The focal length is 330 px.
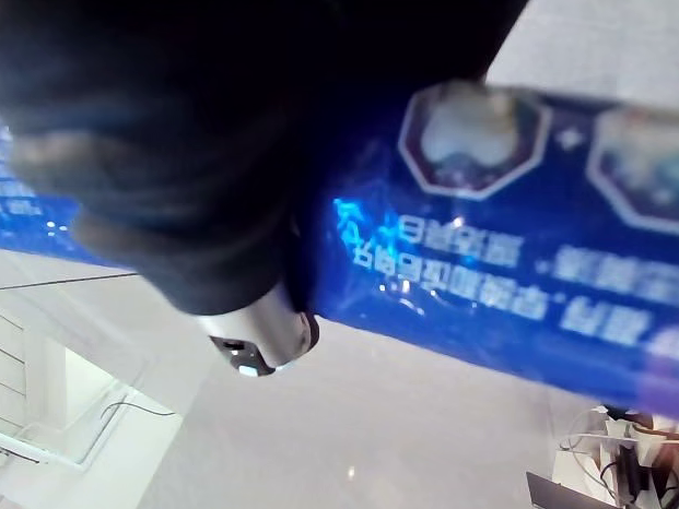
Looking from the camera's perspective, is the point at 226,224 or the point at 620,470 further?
the point at 620,470

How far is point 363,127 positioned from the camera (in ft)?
0.221

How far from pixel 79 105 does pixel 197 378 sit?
103.0 centimetres

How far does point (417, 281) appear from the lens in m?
0.070

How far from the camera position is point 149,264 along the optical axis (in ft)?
0.198

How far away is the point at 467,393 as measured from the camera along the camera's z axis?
29.91 inches

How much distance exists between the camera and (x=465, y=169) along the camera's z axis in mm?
62

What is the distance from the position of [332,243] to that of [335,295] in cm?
1.3

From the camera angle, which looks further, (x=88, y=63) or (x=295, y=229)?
(x=295, y=229)

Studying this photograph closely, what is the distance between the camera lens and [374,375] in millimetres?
767

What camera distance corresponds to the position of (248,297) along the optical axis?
0.230 ft

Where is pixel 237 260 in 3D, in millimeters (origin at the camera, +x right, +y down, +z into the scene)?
(-20, 1, 64)

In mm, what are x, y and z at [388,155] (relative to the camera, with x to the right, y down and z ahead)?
(10, -19, 66)

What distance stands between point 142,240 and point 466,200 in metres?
0.059

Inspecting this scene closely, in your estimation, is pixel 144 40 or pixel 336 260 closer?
pixel 144 40

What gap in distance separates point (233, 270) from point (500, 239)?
0.167 feet

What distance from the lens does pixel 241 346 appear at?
0.259ft

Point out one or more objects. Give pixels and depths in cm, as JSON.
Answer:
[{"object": "blue tube", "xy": [512, 288], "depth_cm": 6.4}]
